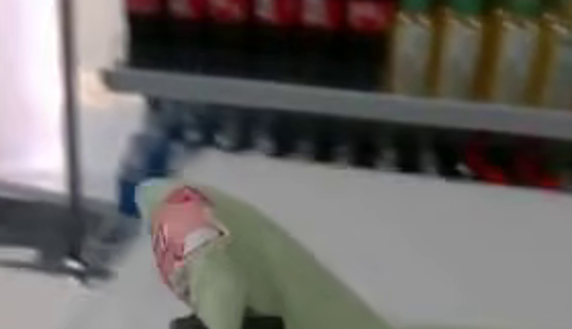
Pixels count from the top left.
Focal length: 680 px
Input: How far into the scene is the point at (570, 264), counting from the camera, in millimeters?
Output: 502 millimeters
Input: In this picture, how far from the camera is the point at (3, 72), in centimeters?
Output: 181.8 centimeters
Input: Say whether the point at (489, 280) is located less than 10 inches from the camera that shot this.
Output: no
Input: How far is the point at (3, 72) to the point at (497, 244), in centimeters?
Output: 164.5 centimeters
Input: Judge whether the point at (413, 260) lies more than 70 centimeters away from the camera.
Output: no
